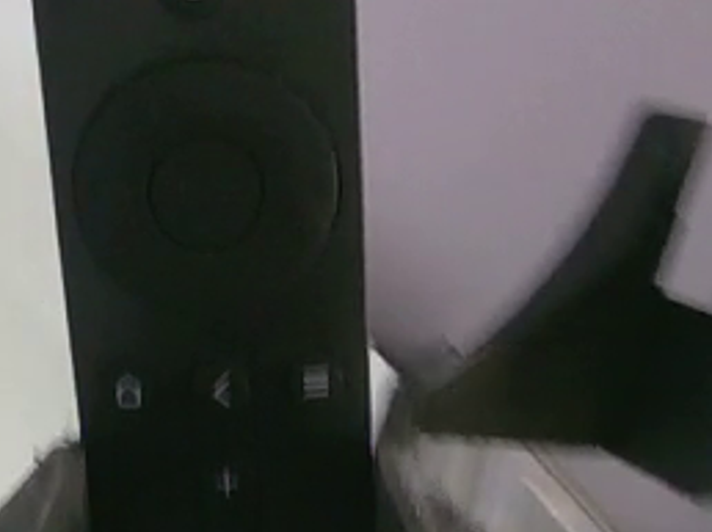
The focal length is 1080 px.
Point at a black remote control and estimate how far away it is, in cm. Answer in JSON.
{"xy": [191, 12], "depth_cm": 12.4}
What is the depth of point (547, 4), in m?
0.656
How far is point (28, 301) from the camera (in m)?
0.533
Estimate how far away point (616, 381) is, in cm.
31.4
